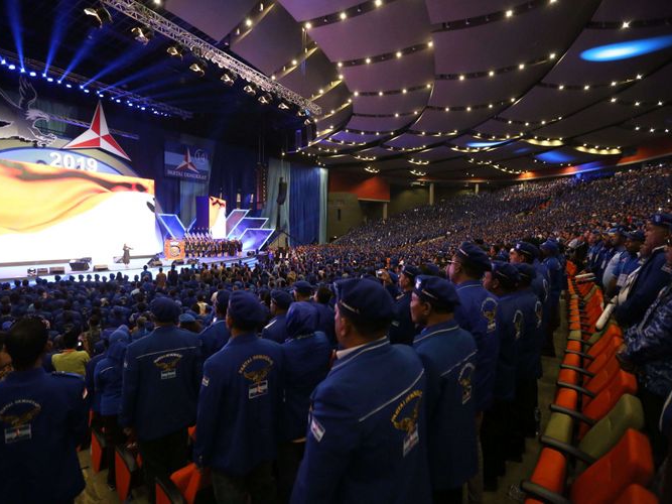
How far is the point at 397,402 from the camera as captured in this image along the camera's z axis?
122 cm

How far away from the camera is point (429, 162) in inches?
1293

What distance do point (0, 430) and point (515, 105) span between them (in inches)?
805

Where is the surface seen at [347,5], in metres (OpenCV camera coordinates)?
(0.29, -6.60, 9.46)

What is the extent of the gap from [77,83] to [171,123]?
6.09 metres

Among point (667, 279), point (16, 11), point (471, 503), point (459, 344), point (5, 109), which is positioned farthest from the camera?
point (5, 109)

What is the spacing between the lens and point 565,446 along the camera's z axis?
1.95 metres

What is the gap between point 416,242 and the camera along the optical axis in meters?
28.3

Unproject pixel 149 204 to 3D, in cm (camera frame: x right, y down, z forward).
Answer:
(-952, -245, 1793)

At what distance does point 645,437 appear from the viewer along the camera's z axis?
170cm

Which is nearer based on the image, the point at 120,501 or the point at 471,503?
the point at 471,503

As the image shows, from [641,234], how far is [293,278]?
6434 millimetres

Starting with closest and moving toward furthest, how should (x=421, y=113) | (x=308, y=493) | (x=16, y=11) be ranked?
(x=308, y=493) < (x=16, y=11) < (x=421, y=113)

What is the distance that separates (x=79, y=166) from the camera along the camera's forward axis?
50.0 ft

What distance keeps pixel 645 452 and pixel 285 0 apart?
11051 millimetres

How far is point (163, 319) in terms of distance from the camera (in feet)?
8.70

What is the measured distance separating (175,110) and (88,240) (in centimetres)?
734

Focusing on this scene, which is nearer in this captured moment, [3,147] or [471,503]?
[471,503]

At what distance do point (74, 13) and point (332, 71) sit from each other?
9126 mm

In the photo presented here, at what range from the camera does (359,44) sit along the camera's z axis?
1156 centimetres

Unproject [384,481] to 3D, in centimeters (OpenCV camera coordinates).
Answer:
(16, 76, 117)

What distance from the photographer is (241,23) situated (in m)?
10.5

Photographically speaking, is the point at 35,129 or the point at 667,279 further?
the point at 35,129
